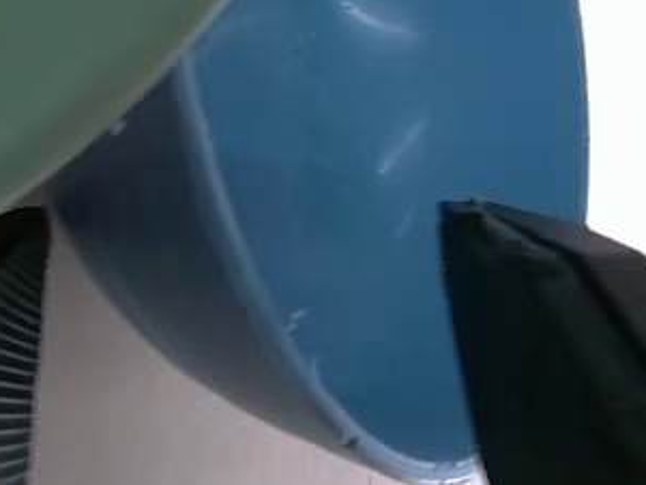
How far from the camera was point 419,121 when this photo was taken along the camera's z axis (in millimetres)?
188

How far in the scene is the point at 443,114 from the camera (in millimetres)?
190

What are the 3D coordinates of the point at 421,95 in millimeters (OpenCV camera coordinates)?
(21, -32, 189)

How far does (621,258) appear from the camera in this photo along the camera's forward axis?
82 millimetres

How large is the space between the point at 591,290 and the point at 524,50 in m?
0.13

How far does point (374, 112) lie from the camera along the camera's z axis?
0.604 feet

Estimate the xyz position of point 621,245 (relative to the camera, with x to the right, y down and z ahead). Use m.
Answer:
(0.027, 0.000, 0.086)

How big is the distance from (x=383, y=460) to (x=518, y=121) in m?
0.10

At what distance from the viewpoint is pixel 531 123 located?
0.19 metres

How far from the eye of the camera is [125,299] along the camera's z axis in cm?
9.8

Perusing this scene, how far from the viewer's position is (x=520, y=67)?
192mm

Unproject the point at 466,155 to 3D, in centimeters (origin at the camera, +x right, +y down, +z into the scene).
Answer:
(3.1, -1.9, 19.1)

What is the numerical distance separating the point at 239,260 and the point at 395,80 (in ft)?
0.36

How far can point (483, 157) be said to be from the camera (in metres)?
0.19

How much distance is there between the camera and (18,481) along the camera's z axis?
0.08 meters
